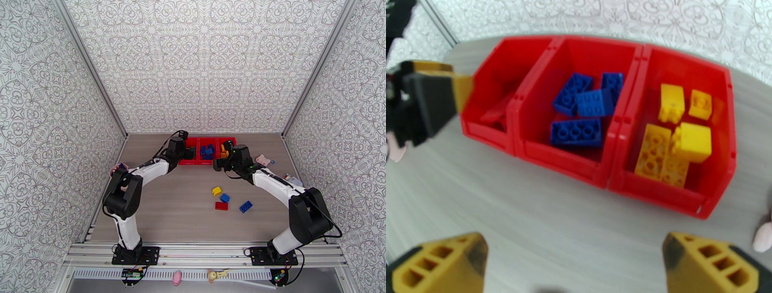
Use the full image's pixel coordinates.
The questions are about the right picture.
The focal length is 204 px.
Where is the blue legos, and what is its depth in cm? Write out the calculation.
Pixel: (591, 104)
Endpoints: (591, 90), (596, 116)
Apparent span = sqrt((596 - 591)^2 + (116 - 90)^2) = 26 px
Physical span: about 3.2 cm
Depth = focal length * physical span / apparent span = 204 * 3.2 / 26 = 25.1 cm
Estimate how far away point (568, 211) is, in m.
0.237
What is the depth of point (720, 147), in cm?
17.3
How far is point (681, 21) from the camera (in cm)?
27.4
